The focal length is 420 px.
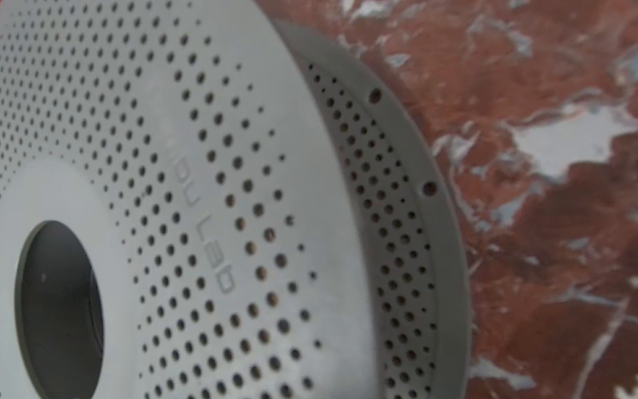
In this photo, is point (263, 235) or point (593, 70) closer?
point (263, 235)

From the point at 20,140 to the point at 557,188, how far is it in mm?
148

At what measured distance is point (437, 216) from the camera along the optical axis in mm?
120

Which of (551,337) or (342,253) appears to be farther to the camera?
(551,337)

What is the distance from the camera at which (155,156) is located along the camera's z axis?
8.5 cm

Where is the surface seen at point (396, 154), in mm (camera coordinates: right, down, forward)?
(20, -11, 125)

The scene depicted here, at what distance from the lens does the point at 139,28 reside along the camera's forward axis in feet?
0.282

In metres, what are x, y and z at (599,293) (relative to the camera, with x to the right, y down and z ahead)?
(0.061, 0.021, 0.109)

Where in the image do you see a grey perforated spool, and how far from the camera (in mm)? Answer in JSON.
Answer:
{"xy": [161, 151], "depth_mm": 82}

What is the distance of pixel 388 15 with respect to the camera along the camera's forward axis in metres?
0.134

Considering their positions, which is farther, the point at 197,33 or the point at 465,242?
the point at 465,242

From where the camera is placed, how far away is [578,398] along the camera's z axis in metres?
0.110

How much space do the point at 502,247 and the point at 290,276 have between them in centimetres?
7.2

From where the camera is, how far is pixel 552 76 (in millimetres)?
116

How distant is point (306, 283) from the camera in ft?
0.212

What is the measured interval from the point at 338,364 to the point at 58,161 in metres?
0.092

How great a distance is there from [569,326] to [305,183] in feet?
0.266

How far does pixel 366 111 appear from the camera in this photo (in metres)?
0.130
